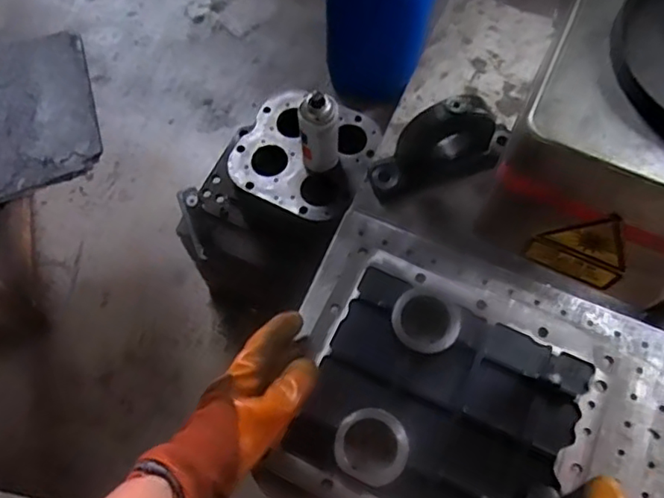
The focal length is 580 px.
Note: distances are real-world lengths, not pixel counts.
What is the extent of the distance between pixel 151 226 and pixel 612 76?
1327mm

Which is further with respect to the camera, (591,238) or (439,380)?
(439,380)

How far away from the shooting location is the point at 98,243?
1.403 meters

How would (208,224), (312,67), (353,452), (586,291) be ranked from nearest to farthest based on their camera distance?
(353,452) → (586,291) → (208,224) → (312,67)

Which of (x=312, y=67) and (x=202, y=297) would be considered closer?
(x=202, y=297)

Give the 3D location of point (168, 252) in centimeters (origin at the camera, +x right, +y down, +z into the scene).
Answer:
(-39.4, 0.8, 140.4)

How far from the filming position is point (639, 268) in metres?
0.263

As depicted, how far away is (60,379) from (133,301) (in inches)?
8.88

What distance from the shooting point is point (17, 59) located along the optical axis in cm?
110.1

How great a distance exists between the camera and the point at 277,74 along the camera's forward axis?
1.620 meters

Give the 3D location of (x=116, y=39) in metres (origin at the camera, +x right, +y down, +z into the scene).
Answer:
(-0.634, -0.616, 1.713)

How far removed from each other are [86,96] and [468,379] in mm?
860

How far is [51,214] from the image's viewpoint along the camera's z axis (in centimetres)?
141.8

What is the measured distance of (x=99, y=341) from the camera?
1302 millimetres

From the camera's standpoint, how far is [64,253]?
1.377 m

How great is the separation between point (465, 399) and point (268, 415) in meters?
0.176

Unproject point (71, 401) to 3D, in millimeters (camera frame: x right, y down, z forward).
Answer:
(-564, 331, 1267)

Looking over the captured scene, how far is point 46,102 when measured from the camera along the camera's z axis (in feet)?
3.391

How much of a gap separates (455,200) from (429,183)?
0.099 feet

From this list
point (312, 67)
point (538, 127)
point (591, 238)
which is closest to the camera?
point (538, 127)

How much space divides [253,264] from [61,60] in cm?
52.9

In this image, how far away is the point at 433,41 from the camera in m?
0.670

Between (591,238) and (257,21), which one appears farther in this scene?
(257,21)
